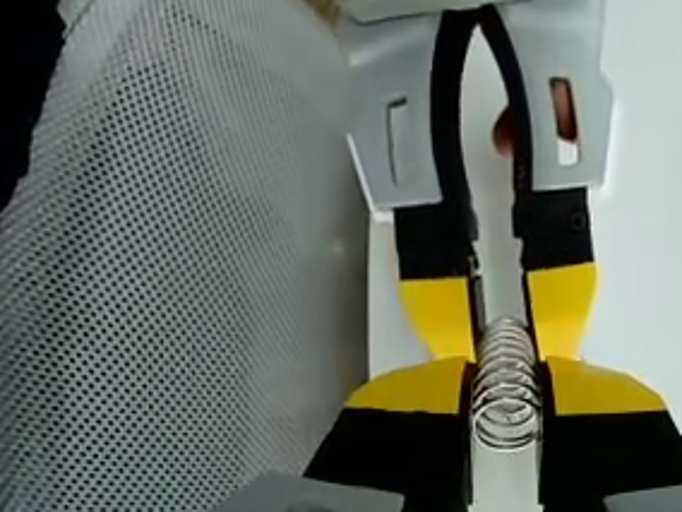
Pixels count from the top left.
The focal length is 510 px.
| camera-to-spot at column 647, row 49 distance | 26.6 centimeters. |
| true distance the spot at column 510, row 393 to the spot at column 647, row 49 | 27.7 centimeters. |
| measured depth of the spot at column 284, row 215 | 29.0 centimeters. |
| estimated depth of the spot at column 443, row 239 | 14.3 centimeters. |
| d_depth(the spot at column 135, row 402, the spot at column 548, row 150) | 8.1 centimeters. |
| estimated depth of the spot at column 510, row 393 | 11.1 centimeters. |
